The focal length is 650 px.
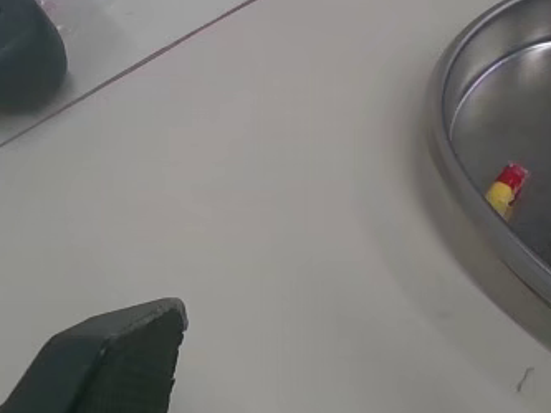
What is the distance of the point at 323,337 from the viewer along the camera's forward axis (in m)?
0.185

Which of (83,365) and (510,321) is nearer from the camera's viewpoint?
(83,365)

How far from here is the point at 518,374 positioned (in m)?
0.166

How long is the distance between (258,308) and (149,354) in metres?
0.110

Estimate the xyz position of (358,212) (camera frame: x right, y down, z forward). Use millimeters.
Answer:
(27, 2, 210)

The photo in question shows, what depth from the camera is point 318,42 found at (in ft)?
0.872

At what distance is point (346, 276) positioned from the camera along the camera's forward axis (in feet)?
0.643

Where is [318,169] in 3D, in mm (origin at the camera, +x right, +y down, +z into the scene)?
(15, -12, 225)

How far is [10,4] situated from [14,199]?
70 millimetres

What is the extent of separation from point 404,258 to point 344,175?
0.129 feet

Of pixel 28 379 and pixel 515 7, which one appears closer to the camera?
pixel 28 379

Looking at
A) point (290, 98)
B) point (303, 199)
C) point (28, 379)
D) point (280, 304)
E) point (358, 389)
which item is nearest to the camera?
point (28, 379)

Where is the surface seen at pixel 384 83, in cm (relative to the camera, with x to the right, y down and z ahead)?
(4.1, -4.5, 24.3)

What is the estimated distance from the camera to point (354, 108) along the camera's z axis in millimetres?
239

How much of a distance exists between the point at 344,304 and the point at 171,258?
61 millimetres

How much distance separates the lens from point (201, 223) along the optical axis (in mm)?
222

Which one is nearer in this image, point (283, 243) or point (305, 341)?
point (305, 341)

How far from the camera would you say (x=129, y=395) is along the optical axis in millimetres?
80

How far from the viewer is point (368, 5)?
10.74 inches

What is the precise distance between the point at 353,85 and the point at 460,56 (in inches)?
1.75

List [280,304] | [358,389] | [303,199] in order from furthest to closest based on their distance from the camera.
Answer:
[303,199], [280,304], [358,389]

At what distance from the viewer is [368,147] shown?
0.741ft

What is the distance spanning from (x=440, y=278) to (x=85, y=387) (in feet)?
0.456
